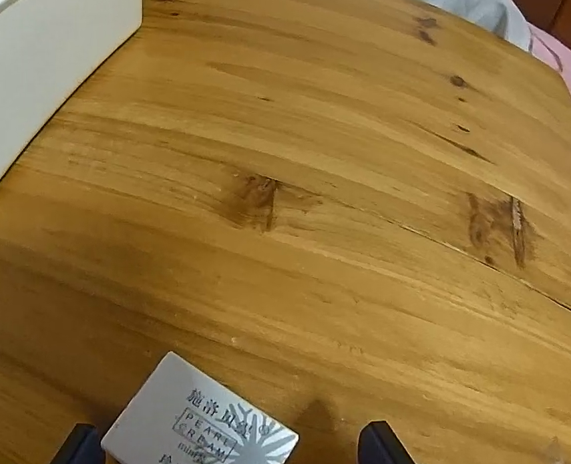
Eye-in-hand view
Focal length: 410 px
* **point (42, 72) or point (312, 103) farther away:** point (312, 103)
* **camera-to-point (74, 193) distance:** 16.7 cm
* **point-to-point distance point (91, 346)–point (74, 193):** 7.4 cm
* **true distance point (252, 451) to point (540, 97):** 35.6 cm
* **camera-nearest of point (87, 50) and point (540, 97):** point (87, 50)
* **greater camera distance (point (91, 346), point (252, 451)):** point (91, 346)
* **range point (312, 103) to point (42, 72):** 14.1 cm
